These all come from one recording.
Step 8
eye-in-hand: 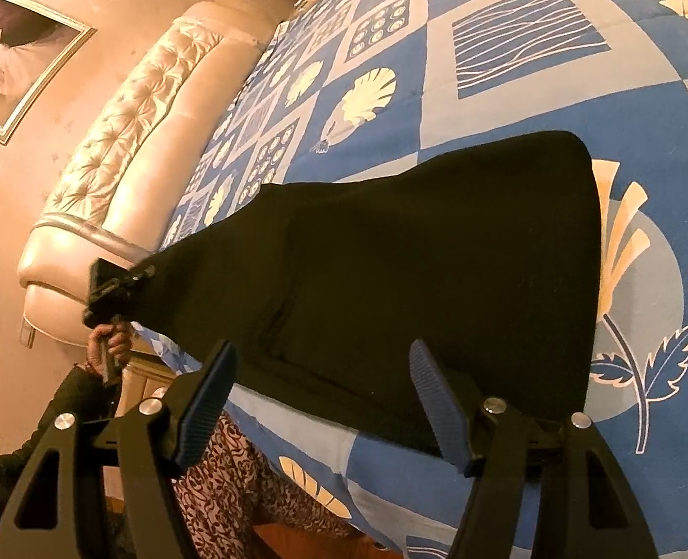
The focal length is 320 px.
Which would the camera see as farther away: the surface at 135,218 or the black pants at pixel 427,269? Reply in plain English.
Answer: I think the surface at 135,218.
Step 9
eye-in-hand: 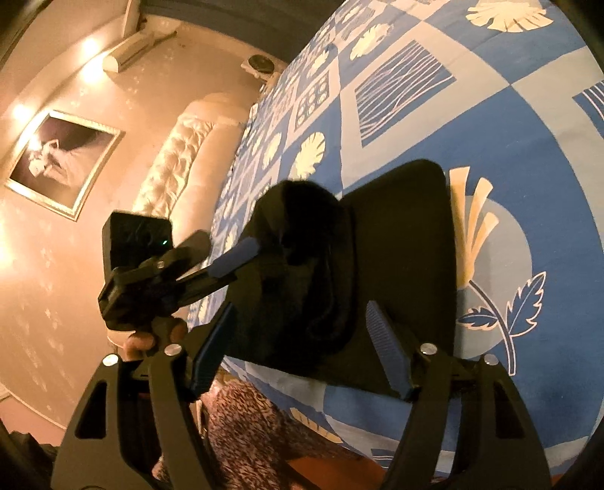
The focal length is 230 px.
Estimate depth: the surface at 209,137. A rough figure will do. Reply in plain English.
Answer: It's roughly 148 cm from the lens.
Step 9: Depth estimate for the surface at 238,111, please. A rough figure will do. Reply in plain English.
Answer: Looks like 161 cm.
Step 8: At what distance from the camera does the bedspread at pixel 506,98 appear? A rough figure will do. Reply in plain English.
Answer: I'd say 19 cm.
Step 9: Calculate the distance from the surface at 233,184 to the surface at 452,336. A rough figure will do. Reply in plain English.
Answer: Just about 120 cm.
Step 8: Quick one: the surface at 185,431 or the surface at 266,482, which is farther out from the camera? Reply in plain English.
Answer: The surface at 266,482 sits farther back.
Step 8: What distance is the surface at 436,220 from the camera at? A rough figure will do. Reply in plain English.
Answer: Roughly 17 cm from the viewpoint.
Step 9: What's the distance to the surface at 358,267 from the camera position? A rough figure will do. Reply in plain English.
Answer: Its depth is about 18 cm.
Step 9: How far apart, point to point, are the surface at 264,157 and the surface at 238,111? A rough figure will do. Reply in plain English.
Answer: Around 124 cm.
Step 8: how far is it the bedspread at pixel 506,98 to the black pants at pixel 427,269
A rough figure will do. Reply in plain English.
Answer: Somewhere around 15 cm.
